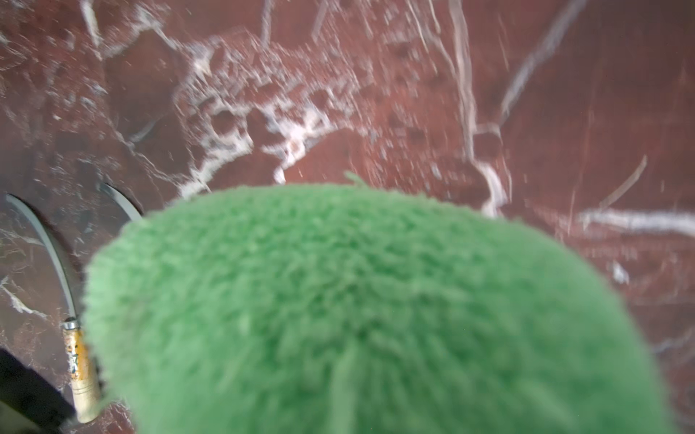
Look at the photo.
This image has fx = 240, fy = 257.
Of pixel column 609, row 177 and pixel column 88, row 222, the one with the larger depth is pixel column 88, row 222.
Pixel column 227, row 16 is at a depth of 0.19 m.
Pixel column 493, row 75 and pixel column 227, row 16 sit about 0.20 m from each other.
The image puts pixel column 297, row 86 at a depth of 0.19 m.
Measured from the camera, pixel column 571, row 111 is 0.15 m away.
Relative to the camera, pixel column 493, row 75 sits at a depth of 0.16 m.
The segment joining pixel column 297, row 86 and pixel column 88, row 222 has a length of 0.28 m.
